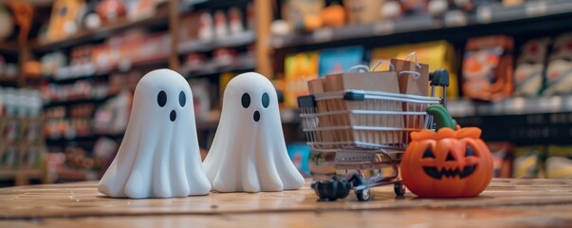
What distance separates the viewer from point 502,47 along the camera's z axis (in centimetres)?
251

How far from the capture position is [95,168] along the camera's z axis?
470cm

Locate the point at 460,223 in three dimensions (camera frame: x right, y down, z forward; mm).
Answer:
(174, 109, 596)

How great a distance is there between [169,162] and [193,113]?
0.10m

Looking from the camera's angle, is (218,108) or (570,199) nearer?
(570,199)

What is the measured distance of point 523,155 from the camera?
8.33 feet

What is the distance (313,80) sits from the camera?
1.02 meters

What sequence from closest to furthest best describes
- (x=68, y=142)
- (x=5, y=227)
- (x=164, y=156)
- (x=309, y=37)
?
(x=5, y=227), (x=164, y=156), (x=309, y=37), (x=68, y=142)

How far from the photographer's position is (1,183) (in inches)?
128

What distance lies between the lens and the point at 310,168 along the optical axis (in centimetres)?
118

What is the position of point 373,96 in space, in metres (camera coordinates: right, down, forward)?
(0.14, -0.03, 0.93)

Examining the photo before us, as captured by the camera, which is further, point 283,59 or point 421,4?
point 283,59

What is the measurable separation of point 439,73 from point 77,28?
14.6 feet

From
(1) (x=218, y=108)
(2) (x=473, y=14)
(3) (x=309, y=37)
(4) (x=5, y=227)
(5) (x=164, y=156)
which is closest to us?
(4) (x=5, y=227)

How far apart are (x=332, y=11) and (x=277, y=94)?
1.88 m

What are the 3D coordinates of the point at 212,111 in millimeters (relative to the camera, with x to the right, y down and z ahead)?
(-452, -15, 3686)

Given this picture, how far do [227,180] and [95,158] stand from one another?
3872 millimetres

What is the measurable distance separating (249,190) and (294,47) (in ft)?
7.91

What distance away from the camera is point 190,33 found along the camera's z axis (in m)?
3.83

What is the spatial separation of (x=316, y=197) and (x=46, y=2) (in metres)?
5.24

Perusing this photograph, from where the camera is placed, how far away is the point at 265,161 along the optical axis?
1092 millimetres

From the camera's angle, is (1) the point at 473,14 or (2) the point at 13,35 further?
(2) the point at 13,35

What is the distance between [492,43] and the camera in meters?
2.54
